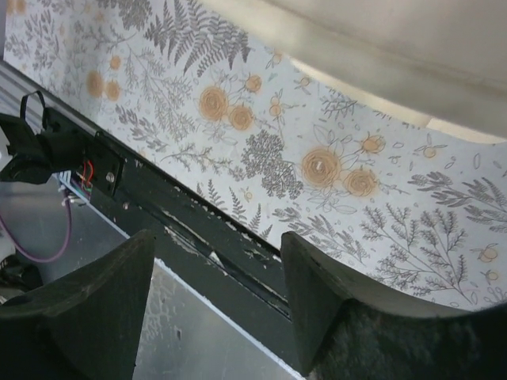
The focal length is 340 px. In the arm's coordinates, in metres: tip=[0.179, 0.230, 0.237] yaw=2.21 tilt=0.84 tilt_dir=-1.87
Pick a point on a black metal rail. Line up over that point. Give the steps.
Black metal rail: pixel (196, 214)
Where the gripper would land: (348, 167)
Error right in the image ≈ -0.187 m
Error up in the image ≈ -0.076 m
Image right, in the arm's axes = (cos(yaw), sin(yaw)) = (cos(2.21), sin(2.21)) = (-0.597, 0.803)
Image up, in the arm's axes = (-sin(yaw), cos(yaw)) = (-0.803, -0.597)
Move = error right × image right + error up × image up = -0.187 × (-0.597, 0.803) + (-0.076) × (-0.803, -0.597) = (0.173, -0.105) m
Goal = tip + move = (0.179, 0.230) + (0.173, -0.105) = (0.352, 0.125) m
Distance to move = √(0.173² + (-0.105)²) = 0.202 m
Lined up already (within 0.02 m)? 0.202 ≥ 0.02, so no
